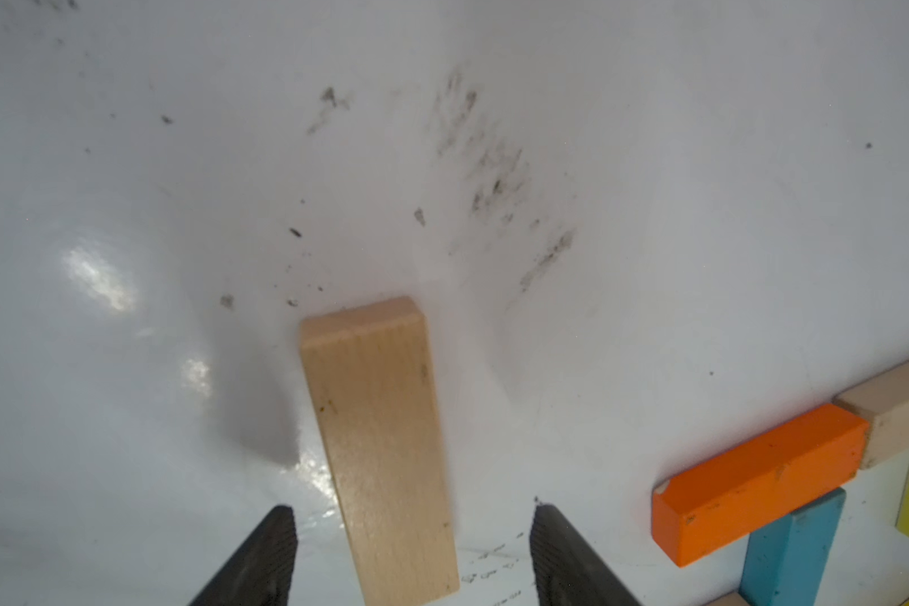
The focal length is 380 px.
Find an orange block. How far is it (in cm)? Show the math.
Location: (724, 498)
Edges: (742, 443), (779, 517)
Apparent size = sqrt((779 - 742)**2 + (517 - 443)**2) = 83 px
True size ~ 3.1 cm
Distance from the camera = focal length * true size / apparent size = 380 * 3.1 / 83 = 14.2 cm
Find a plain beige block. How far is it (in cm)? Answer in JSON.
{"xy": [366, 358], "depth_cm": 8.9}
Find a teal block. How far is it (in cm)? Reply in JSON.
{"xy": [792, 542], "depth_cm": 16.2}
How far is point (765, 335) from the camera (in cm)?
13.6
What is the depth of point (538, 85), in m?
0.09
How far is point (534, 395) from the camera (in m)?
0.12
